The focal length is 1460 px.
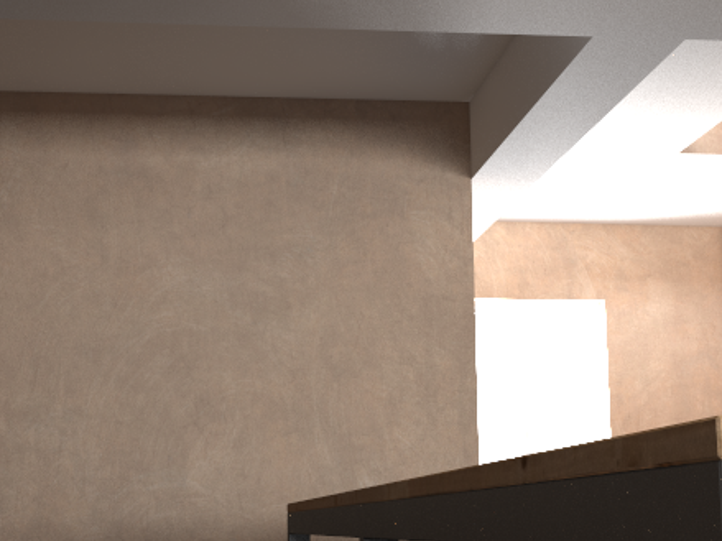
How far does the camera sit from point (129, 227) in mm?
5707

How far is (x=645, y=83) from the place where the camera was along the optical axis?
5.75m

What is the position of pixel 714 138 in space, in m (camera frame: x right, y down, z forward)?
(1.68, -0.62, 6.90)

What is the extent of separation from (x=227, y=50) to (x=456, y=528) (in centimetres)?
395

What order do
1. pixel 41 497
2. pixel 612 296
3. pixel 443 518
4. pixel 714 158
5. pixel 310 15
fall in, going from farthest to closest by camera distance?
pixel 612 296
pixel 714 158
pixel 41 497
pixel 310 15
pixel 443 518

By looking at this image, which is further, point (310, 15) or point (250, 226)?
point (250, 226)

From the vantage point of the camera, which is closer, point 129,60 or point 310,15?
point 310,15

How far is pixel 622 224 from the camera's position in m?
8.48

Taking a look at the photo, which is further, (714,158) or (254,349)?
(714,158)

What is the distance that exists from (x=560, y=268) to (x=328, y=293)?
114 inches

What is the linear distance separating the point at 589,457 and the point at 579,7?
10.1 feet

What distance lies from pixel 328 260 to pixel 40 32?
1444mm

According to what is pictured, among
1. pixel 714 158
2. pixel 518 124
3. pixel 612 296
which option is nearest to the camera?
pixel 518 124

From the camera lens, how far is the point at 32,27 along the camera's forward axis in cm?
502

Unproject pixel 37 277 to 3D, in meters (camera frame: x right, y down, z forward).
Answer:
(-1.25, 0.03, 5.63)

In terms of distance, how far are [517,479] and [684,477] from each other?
1.38 ft

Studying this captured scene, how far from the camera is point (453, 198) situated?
5891 millimetres

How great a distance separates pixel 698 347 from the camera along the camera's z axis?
8436 mm

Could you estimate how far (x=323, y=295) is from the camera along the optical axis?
576 cm

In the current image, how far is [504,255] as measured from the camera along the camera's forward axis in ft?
27.3

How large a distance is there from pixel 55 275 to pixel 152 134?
68 cm

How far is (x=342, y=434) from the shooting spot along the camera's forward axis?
18.6 feet

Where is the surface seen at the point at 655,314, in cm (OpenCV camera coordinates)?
(171, 26, 843)
